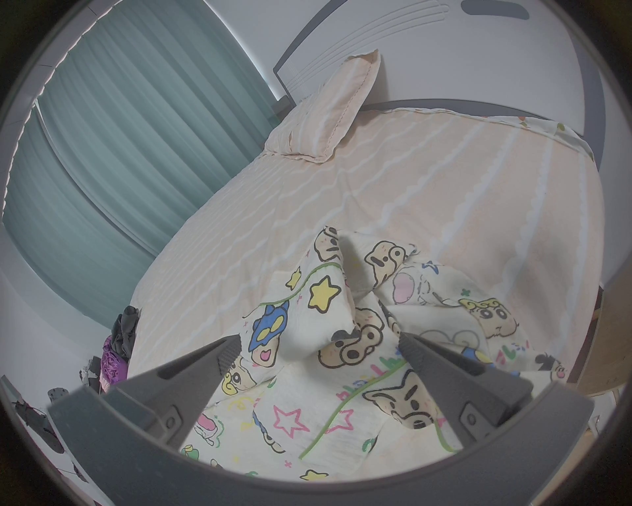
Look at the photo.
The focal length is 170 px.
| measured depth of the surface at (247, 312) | 22.3 centimeters |
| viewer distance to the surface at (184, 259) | 53.6 centimeters |
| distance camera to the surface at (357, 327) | 9.2 centimeters |
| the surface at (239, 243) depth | 35.3 centimeters |
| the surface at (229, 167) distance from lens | 126.8 centimeters |
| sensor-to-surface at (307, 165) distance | 43.5 centimeters |
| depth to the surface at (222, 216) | 56.7 centimeters |
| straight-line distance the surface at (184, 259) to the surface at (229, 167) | 108.0 centimeters |
